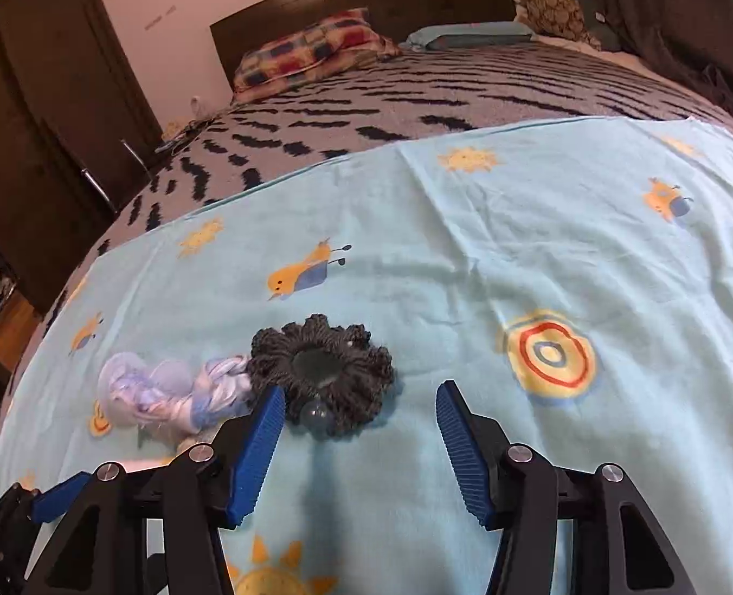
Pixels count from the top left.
The dark scrunchie near (323, 369) from the spot at (91, 442), distance? Report lengths in mm. Just the number.
=> 197
What's the depth of the spot at (214, 281) in this frame? Report lengths in mm. Just the number.
=> 255
Is the spot at (413, 185) located more distant from the camera compared to the dark scrunchie near (323, 369)? Write 1 for yes and 0 for no.
=> 1
how far apart the spot at (418, 24) and the spot at (413, 185)
Report lengths in mm. Just the number.
=> 1464
